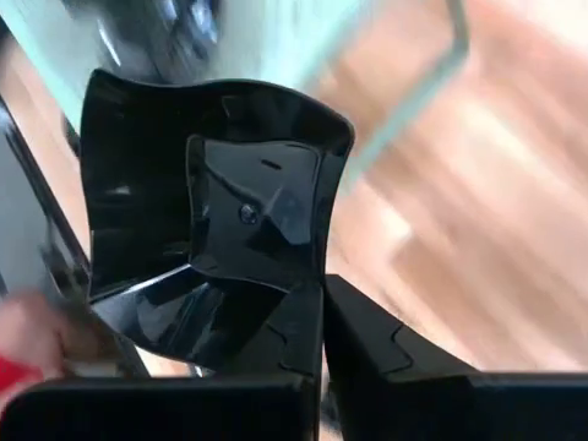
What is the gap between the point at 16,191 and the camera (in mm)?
585

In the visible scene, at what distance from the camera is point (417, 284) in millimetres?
310

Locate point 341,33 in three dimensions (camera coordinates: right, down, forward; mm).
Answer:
(42, -165, 351)

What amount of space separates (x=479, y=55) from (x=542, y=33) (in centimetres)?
4.1

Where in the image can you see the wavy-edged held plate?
(214, 214)

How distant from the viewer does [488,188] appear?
0.290 m

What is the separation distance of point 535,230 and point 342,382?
252 mm

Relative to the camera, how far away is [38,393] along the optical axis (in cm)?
3.4

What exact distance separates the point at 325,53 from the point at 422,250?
19.4 cm

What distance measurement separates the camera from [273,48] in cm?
38.1

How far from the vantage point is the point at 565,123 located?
0.270 meters

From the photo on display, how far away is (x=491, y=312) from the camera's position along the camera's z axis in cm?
28.5

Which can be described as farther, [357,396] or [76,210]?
[76,210]

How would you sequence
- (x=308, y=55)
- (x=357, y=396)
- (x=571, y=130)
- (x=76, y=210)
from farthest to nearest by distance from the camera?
(x=76, y=210) → (x=308, y=55) → (x=571, y=130) → (x=357, y=396)

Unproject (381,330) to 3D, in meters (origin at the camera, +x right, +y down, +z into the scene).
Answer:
(0.016, 0.020, 0.072)

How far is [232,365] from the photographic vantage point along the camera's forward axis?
0.060 m

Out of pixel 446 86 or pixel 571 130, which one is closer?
pixel 571 130

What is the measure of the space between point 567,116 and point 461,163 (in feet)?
0.238
